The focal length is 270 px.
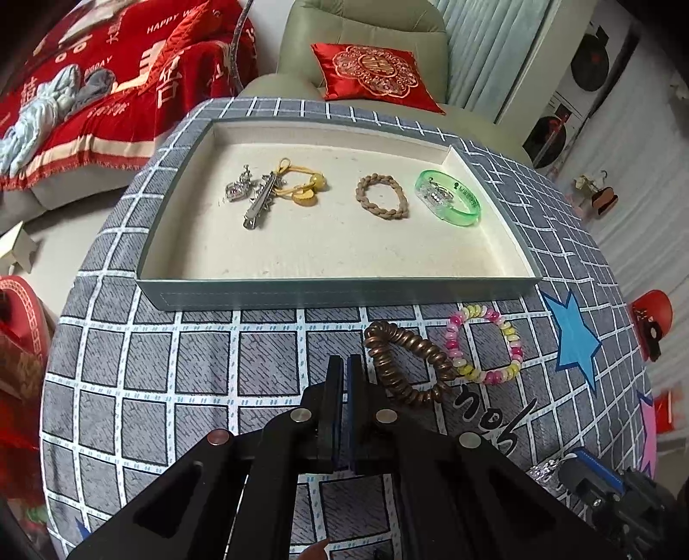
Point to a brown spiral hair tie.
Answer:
(407, 364)

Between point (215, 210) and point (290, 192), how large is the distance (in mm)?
62

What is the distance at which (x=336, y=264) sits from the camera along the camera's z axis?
18.1cm

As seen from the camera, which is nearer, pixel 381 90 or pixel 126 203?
pixel 126 203

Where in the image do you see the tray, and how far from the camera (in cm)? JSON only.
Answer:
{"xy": [345, 291], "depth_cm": 14.7}

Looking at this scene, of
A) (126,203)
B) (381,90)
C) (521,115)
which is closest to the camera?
(126,203)

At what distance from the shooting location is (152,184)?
188 mm

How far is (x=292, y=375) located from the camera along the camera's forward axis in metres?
0.139

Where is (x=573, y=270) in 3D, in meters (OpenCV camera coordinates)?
(0.316, -0.034, 0.272)

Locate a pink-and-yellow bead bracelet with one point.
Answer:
(485, 341)

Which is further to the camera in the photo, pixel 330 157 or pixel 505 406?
pixel 330 157

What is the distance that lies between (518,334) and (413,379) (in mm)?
112

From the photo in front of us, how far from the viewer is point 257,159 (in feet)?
0.755

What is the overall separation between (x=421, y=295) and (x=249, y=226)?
0.424 feet

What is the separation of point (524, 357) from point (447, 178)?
0.666ft

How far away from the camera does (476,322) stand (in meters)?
0.185

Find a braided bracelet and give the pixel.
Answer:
(382, 197)

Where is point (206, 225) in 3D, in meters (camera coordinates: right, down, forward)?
(-0.106, -0.052, 0.175)

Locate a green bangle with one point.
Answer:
(448, 197)

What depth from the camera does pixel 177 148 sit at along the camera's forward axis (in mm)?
221

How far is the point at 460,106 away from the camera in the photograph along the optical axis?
0.973 meters

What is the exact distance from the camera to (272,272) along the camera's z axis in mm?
167
